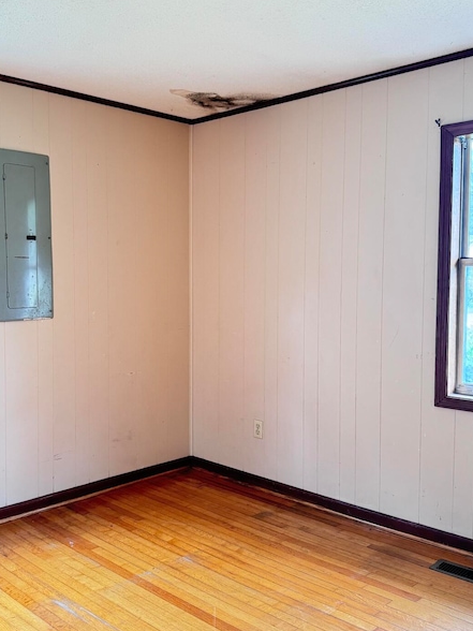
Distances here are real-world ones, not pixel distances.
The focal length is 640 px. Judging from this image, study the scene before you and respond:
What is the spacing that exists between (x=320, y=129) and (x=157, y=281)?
5.14 ft

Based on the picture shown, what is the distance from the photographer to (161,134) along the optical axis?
15.1ft

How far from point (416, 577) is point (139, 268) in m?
2.61

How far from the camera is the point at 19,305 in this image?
12.4ft

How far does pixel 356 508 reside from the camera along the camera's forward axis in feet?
12.8

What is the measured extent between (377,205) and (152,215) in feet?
5.39

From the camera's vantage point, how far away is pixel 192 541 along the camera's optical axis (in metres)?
3.57

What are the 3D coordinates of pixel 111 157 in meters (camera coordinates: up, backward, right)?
(1.07, -4.27, -0.85)

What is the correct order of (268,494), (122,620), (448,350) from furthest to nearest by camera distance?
(268,494) > (448,350) > (122,620)

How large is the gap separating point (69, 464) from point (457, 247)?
2.71 m

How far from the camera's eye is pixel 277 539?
11.8 ft

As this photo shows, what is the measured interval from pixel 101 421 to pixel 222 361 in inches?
38.9

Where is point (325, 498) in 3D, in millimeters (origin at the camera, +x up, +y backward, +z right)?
(-1155, -4074, 558)

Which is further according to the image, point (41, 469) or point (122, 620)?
point (41, 469)

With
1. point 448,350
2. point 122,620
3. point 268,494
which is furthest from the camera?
point 268,494

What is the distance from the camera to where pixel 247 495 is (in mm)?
4328

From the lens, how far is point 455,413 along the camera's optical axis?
3480 mm

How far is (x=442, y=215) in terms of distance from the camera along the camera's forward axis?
347 cm

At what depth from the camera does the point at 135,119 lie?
4414 mm

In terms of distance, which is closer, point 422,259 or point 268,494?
point 422,259

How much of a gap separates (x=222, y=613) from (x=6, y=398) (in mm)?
1817

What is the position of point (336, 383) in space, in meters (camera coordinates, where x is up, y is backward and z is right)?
(-0.42, -3.99, 0.61)

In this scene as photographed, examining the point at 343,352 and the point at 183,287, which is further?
the point at 183,287
